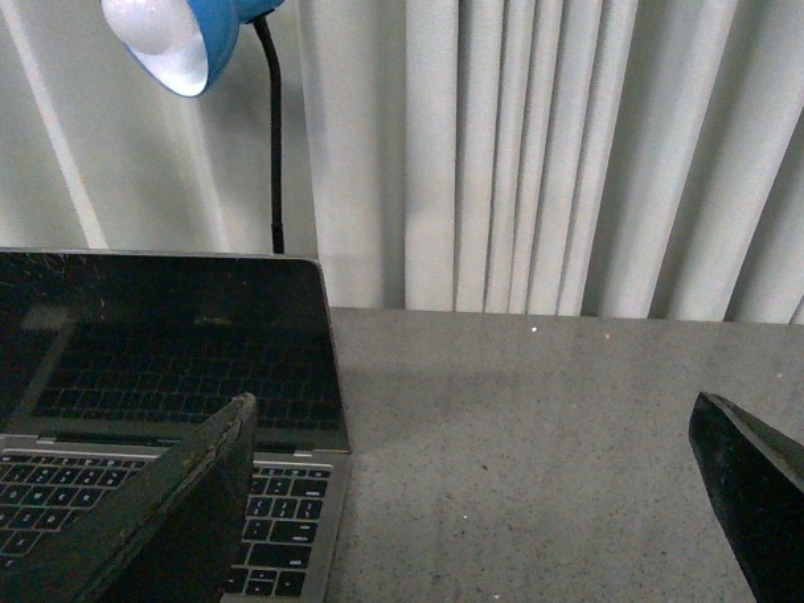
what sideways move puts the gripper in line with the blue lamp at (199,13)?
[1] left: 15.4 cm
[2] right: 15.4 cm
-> 1
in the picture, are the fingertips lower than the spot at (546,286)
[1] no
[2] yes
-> 2
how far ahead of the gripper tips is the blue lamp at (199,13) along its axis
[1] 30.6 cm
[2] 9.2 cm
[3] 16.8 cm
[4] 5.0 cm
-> 1
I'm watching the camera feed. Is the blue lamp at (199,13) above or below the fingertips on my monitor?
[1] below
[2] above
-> 2
